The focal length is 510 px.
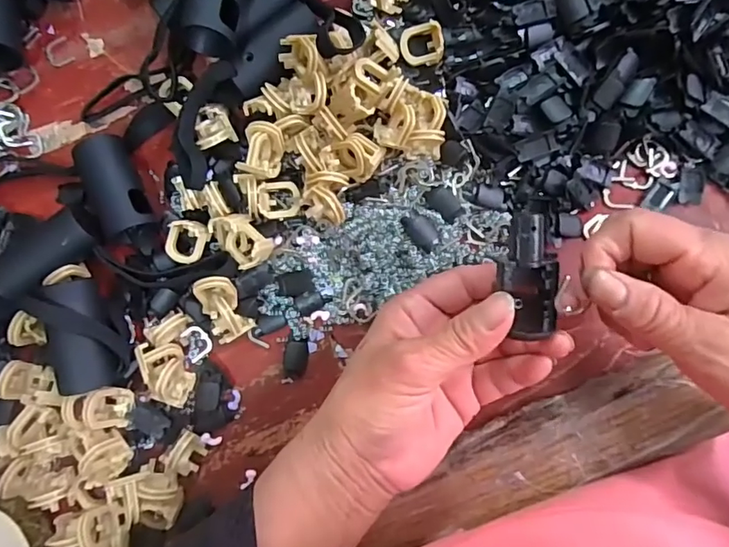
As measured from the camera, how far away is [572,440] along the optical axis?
0.912ft

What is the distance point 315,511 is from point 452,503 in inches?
3.47

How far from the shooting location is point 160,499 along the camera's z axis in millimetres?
282

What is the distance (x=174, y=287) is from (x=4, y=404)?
119 mm

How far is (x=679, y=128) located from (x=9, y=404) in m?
0.419

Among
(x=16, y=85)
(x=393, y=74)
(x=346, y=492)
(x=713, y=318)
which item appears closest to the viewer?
(x=713, y=318)

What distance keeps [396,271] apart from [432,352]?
82 millimetres

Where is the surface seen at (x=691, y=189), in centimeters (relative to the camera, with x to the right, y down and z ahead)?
(18.7, -4.9, 29.4)

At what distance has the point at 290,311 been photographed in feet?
0.979

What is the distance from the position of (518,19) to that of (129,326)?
29.2 cm

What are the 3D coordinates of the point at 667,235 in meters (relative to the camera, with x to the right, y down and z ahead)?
(0.120, -0.015, 0.205)

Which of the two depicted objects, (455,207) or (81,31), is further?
(81,31)

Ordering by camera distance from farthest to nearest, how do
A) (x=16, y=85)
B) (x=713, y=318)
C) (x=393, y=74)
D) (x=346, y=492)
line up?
1. (x=16, y=85)
2. (x=393, y=74)
3. (x=346, y=492)
4. (x=713, y=318)

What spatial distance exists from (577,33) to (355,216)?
0.163 metres

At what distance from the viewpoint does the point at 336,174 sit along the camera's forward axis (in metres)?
0.281

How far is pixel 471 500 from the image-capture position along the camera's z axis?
0.280m

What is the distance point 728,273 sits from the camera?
7.61 inches

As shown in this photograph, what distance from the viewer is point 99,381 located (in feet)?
0.921

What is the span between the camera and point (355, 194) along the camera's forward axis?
0.287m

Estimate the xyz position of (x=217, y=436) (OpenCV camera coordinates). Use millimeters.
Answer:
(-86, 94, 300)

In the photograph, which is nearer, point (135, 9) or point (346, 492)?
point (346, 492)

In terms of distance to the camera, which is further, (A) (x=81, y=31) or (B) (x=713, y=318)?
(A) (x=81, y=31)

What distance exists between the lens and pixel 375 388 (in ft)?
0.706
